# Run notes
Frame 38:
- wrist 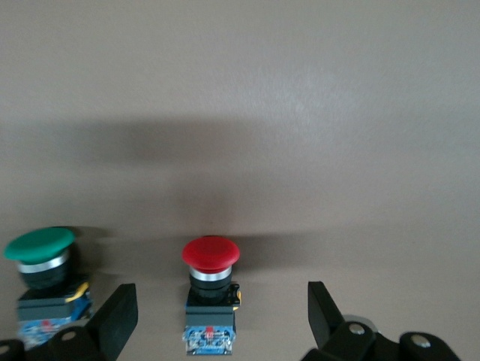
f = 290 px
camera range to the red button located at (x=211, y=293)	19.2 centimetres
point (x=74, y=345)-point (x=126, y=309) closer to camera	point (x=74, y=345)
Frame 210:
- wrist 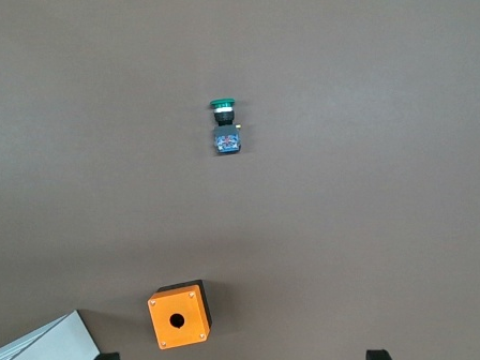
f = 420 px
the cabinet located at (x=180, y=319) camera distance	60.3 centimetres
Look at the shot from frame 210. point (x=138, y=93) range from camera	65.0 centimetres
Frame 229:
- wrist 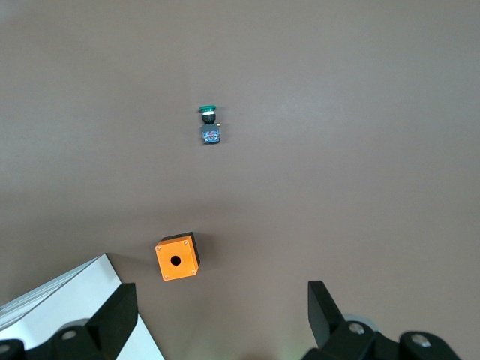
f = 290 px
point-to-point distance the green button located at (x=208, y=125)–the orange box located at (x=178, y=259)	28.7 centimetres
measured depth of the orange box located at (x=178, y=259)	60.7 centimetres
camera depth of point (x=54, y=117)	63.3 centimetres
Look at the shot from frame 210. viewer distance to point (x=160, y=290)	65.7 centimetres
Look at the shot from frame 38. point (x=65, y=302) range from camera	19.1 centimetres
